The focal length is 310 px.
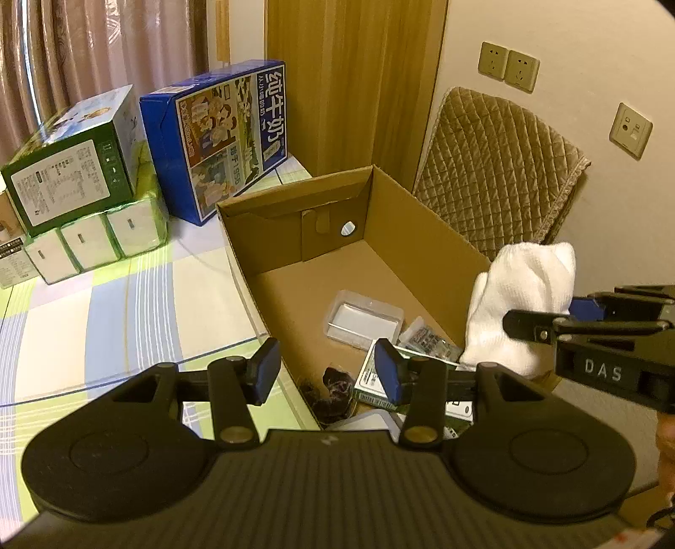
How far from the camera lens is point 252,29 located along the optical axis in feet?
1.796

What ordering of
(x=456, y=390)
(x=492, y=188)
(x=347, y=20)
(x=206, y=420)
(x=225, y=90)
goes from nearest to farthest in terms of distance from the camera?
(x=456, y=390) < (x=206, y=420) < (x=225, y=90) < (x=347, y=20) < (x=492, y=188)

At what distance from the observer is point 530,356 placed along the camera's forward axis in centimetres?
16.6

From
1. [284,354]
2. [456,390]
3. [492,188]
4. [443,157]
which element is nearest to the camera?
[456,390]

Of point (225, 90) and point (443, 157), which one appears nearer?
point (225, 90)

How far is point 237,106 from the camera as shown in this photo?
0.461 m

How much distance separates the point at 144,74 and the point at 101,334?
120.5cm

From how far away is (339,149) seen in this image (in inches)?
30.73

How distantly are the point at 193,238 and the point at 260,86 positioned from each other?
0.961 feet

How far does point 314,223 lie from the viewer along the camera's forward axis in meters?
0.411

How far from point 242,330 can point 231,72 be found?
400 mm

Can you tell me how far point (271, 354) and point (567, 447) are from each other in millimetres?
103

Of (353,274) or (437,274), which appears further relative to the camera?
(353,274)

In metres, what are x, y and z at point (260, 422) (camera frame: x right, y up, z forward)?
(-0.071, -0.156, 0.293)

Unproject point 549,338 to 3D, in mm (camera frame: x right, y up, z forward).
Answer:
(124, -39, 145)

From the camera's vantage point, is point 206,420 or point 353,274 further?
point 353,274

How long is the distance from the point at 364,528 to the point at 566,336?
13.5cm

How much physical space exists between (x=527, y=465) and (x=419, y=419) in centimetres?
2.9

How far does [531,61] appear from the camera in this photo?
0.489 m

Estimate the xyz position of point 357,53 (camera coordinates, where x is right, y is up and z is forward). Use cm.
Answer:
(6.4, 50.2, 61.0)

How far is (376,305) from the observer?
1.272 feet

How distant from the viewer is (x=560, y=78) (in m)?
0.449

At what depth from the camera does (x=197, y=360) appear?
1.098 feet
